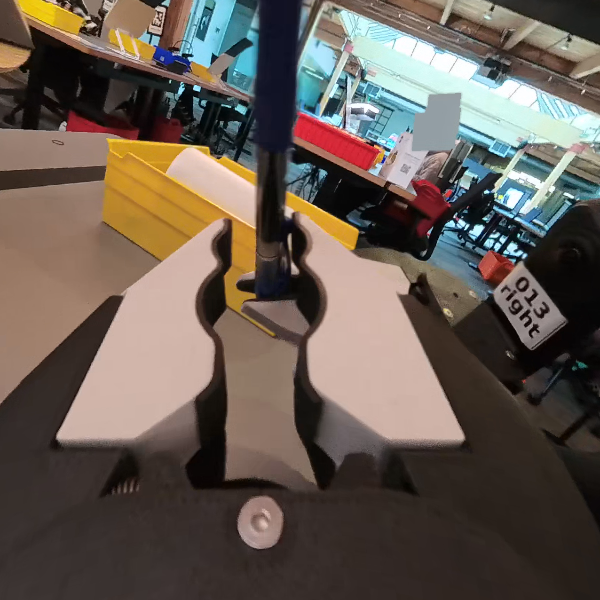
Give me the range from the camera to point (19, 372). Reply in plain English.
It's roughly 242 mm from the lens.
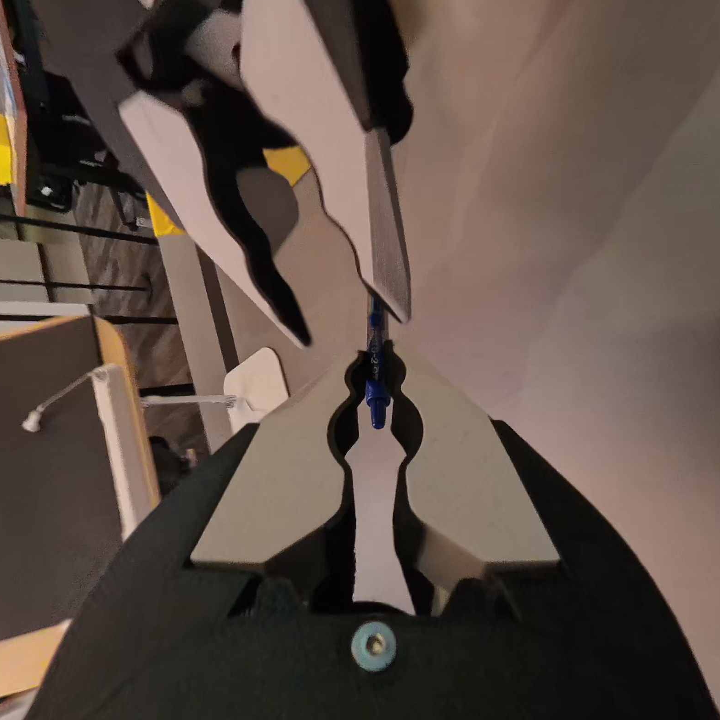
Give me the range from the camera to point (537, 105). Reply in plain English.
It's roughly 234 mm from the lens.
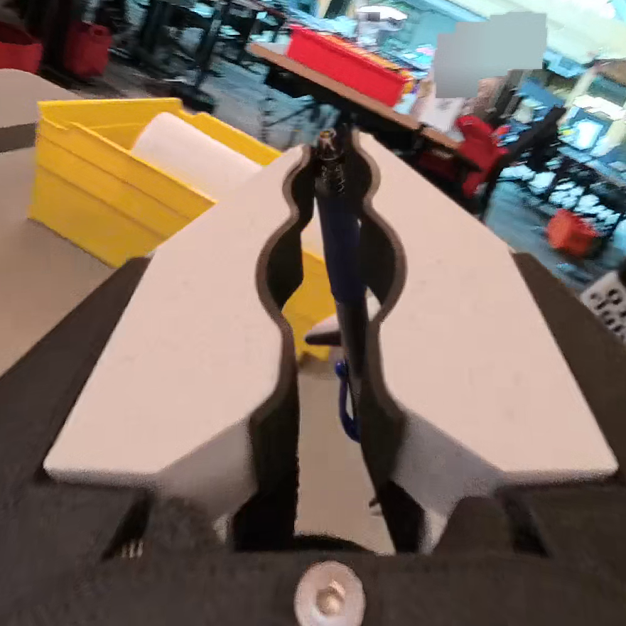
Give me the range from the camera to point (104, 263). Reply in plain English.
It's roughly 484 mm from the lens.
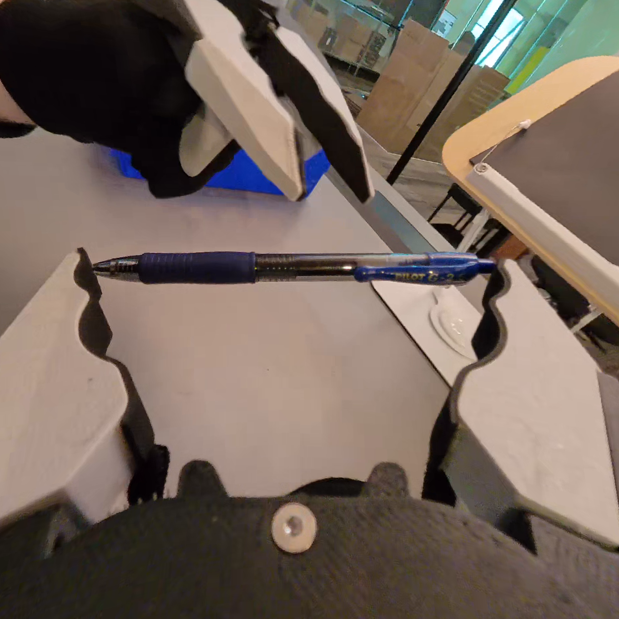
Give me the range from the camera to point (230, 231). Reply in plain English.
It's roughly 420 mm from the lens.
